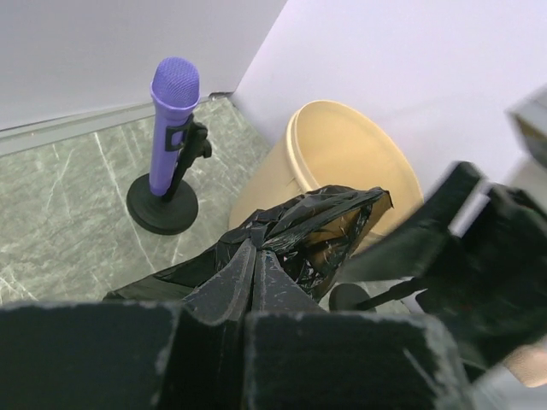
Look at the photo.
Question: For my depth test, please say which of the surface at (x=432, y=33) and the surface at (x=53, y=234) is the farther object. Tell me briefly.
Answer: The surface at (x=432, y=33), I'd say.

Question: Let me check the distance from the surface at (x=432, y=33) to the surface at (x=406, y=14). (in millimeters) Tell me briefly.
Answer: Around 55 mm.

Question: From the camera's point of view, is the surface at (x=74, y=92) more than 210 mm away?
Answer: Yes.

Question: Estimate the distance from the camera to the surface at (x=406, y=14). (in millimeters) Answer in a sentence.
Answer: The depth is 548 mm.

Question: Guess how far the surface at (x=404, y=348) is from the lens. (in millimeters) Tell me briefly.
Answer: Roughly 32 mm.

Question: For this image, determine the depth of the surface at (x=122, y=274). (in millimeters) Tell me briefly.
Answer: Around 467 mm.

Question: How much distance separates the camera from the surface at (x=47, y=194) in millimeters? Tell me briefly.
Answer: Around 469 mm.

